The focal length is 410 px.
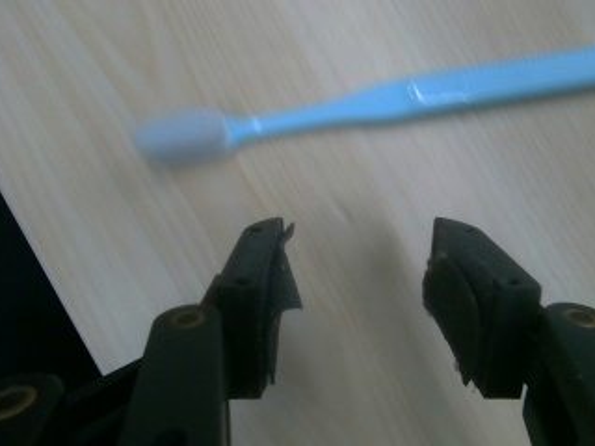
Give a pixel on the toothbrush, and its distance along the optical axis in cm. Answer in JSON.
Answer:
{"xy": [449, 88], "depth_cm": 12.9}

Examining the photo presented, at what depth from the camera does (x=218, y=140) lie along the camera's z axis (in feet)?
0.438

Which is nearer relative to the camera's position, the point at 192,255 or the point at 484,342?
the point at 484,342

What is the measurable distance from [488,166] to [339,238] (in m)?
0.055

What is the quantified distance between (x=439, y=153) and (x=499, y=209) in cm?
2.7

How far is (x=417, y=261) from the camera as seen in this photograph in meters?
0.133

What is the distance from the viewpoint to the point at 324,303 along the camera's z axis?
134 millimetres

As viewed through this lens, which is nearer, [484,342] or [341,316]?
[484,342]

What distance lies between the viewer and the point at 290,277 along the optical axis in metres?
0.133

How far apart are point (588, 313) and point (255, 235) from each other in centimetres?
6.6

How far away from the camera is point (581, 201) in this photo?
129 millimetres

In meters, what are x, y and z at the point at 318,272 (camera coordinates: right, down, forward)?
(0.007, 0.016, 0.134)

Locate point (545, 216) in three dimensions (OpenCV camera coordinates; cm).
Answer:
(8.3, -0.2, 12.9)

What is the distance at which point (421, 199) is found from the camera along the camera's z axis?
0.434 feet

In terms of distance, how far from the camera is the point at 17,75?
139 millimetres

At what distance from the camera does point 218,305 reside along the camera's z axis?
2.81 inches

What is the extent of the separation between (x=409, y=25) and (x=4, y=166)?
143mm
